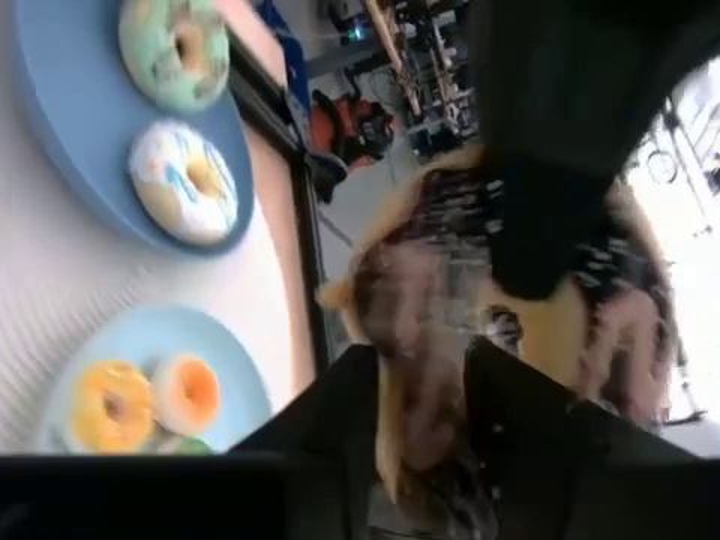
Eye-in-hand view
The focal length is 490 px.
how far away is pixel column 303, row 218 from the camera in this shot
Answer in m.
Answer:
0.551 m
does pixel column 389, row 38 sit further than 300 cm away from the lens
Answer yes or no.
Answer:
no
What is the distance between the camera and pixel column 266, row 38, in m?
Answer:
0.573 m
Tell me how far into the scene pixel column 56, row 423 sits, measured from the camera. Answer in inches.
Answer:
8.2 in
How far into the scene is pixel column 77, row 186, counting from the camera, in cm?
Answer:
23.8 cm
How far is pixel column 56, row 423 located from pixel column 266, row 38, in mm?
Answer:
497 mm
